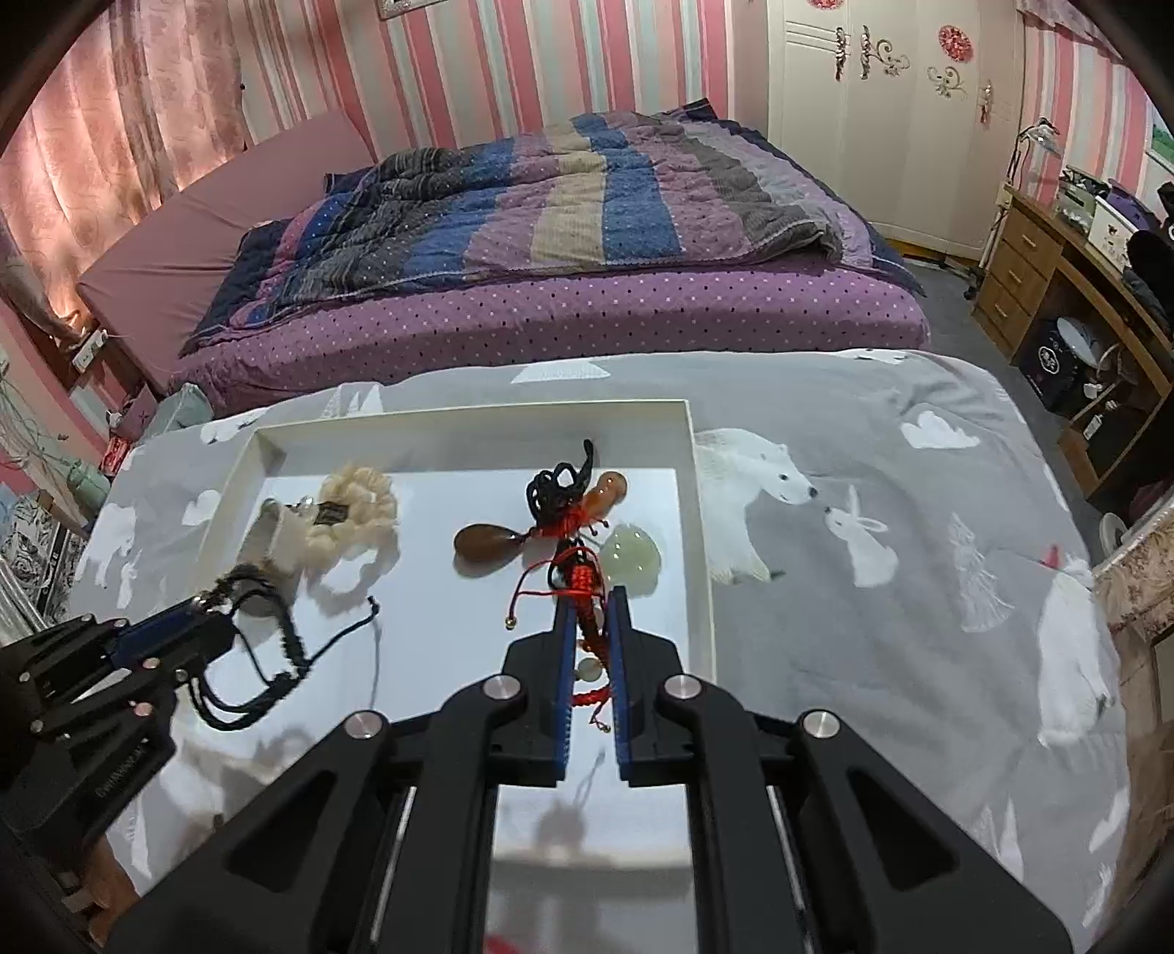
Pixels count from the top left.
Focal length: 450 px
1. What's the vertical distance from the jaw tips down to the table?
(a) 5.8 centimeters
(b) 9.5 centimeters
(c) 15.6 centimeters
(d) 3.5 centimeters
(b) 9.5 centimeters
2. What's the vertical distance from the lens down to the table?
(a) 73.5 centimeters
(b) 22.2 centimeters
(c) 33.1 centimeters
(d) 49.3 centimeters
(b) 22.2 centimeters
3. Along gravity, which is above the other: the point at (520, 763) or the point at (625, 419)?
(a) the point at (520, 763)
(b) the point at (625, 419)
(a) the point at (520, 763)
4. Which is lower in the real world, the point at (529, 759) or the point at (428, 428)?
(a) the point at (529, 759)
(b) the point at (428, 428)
(b) the point at (428, 428)
